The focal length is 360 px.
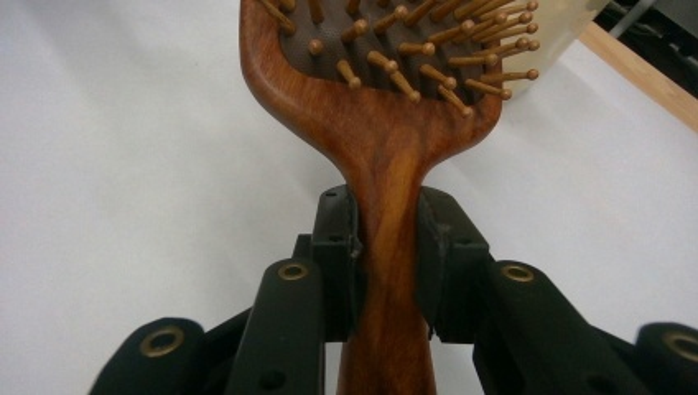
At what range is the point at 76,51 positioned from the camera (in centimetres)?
21.5

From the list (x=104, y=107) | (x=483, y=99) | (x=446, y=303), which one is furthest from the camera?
(x=104, y=107)

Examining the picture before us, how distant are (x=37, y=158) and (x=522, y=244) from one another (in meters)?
0.272

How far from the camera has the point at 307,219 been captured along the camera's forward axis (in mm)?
197

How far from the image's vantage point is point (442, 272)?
67 mm

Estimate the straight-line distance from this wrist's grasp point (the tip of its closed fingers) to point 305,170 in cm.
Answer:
10.7

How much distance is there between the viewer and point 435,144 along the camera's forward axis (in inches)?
3.35

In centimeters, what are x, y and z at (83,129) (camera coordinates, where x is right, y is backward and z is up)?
(-14.4, -19.3, 3.7)

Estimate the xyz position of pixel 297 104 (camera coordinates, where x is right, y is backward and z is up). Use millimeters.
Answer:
(-11, -80, 21)

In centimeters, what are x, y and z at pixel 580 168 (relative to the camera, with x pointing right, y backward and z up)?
(17.0, -26.1, 2.1)

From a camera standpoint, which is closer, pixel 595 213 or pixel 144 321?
pixel 144 321

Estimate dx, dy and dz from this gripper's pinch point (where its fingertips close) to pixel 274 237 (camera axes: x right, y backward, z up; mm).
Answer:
(-48, -76, -15)

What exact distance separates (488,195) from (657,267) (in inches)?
4.79

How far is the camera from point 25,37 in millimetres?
212

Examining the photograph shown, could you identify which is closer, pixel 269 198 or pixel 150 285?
pixel 150 285

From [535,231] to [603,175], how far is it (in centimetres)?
8.7

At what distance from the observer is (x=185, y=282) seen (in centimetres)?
16.9

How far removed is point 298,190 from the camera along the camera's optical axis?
20.4 cm

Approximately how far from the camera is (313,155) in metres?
0.217

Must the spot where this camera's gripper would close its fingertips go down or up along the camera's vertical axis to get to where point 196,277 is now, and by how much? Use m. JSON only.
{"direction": "down", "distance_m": 0.032}

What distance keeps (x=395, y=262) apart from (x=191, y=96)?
0.190m

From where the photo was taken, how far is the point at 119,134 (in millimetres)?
196

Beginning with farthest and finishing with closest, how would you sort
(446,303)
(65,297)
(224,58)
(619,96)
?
(619,96), (224,58), (65,297), (446,303)

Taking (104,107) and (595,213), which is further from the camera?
(595,213)

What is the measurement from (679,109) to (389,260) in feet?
1.430

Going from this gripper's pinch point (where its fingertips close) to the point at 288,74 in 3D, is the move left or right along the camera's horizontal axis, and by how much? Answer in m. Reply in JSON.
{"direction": "left", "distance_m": 0.022}

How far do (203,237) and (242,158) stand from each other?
0.051 metres
